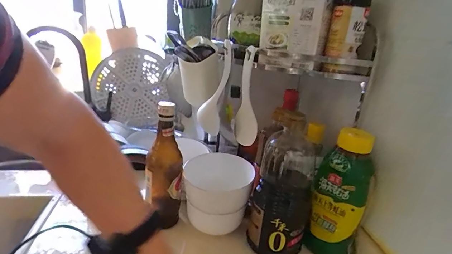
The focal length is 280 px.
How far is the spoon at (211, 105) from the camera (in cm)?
55.9
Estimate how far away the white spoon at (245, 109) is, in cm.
53.8
